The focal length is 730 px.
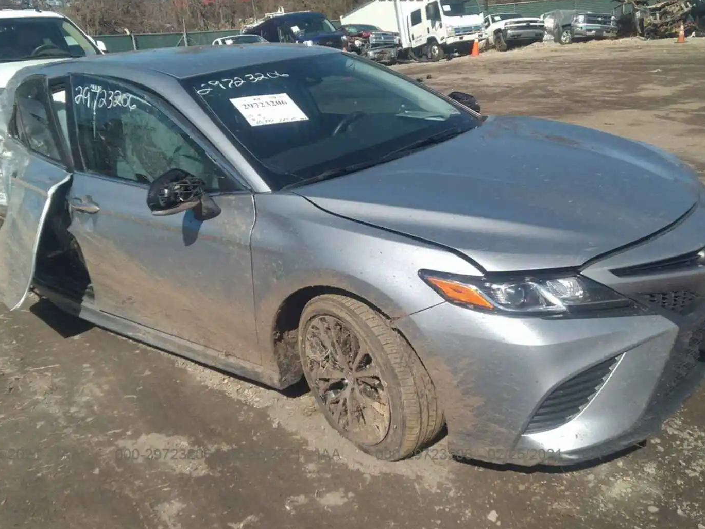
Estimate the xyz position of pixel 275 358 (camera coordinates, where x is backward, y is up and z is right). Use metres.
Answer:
(-3.19, -0.41, -0.34)

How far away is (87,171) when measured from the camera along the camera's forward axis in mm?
3928

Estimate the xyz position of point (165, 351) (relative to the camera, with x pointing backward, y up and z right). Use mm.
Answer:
(-3975, -472, -1014)

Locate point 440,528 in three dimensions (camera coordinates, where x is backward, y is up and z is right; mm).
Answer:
(-2666, -968, 323)

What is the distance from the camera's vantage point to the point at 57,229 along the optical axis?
166 inches

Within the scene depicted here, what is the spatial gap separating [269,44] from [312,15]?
63.5 feet

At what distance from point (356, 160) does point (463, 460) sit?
138cm

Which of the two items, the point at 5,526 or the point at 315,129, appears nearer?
the point at 5,526

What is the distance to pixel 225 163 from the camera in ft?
10.4

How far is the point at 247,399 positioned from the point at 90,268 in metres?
1.18

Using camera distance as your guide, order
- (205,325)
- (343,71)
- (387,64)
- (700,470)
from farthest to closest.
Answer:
(387,64) → (343,71) → (205,325) → (700,470)

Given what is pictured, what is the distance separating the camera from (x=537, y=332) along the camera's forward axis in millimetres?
2407

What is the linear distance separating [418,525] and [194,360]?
4.83 feet

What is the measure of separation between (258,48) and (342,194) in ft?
5.40

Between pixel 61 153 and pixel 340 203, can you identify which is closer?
pixel 340 203

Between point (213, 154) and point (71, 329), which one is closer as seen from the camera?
point (213, 154)

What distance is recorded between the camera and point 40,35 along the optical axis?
8779 mm

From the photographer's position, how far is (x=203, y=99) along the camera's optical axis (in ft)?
11.0

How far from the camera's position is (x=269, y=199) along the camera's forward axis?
3.02m

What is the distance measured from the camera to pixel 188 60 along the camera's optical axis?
3.81 meters

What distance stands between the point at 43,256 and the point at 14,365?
66 centimetres

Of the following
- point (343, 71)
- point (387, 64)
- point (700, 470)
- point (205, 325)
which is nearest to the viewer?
point (700, 470)

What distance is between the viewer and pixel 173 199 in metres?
3.08
